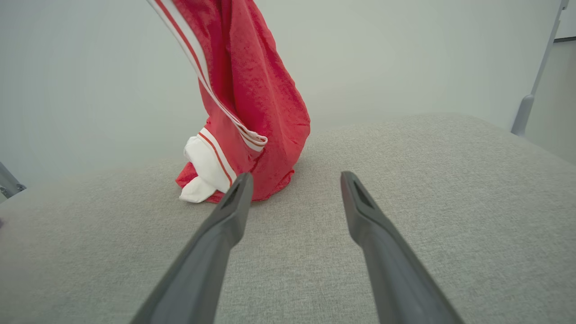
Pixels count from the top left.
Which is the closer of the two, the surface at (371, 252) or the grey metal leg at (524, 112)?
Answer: surface at (371, 252)
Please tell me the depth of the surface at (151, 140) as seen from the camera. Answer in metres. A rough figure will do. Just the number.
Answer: 0.79
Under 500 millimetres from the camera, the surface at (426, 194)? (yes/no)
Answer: yes
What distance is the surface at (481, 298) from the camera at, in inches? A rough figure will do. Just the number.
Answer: 6
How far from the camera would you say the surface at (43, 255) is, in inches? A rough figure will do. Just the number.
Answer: 11
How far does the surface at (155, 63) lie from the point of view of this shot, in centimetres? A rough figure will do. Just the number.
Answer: 66
